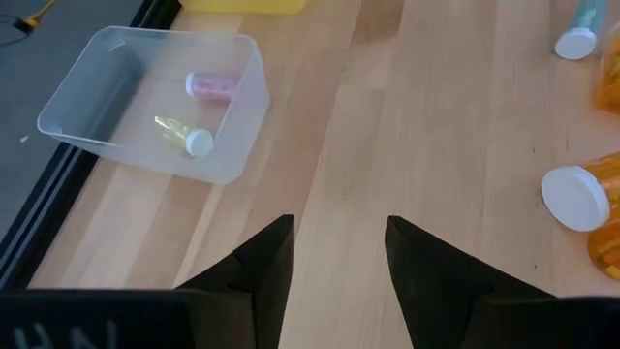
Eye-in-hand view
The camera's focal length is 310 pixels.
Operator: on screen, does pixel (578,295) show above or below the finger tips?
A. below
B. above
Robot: A
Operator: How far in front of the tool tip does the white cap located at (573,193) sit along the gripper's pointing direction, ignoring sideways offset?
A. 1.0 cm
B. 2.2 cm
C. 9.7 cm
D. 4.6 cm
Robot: C
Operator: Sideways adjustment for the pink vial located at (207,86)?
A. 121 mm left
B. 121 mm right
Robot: A
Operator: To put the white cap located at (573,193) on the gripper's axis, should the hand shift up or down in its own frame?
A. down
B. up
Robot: A
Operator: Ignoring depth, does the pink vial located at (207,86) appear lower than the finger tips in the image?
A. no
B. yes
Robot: A
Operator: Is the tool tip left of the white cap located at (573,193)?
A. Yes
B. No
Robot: A
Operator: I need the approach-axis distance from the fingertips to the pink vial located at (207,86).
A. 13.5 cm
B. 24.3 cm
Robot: B
